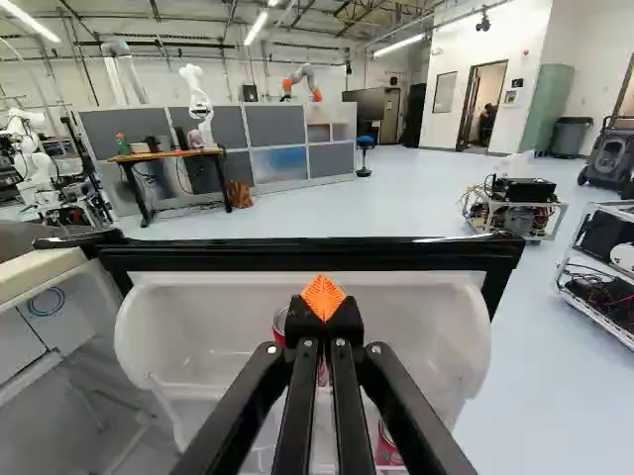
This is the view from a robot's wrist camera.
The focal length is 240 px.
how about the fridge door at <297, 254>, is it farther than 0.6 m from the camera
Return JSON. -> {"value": false}
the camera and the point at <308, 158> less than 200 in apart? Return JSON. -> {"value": true}
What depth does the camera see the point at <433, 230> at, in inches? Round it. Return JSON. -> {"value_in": 88}
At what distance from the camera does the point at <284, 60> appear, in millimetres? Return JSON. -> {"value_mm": 6835}
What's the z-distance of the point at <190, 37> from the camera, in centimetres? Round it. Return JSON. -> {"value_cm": 605}
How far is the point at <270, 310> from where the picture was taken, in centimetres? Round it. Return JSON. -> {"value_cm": 29}
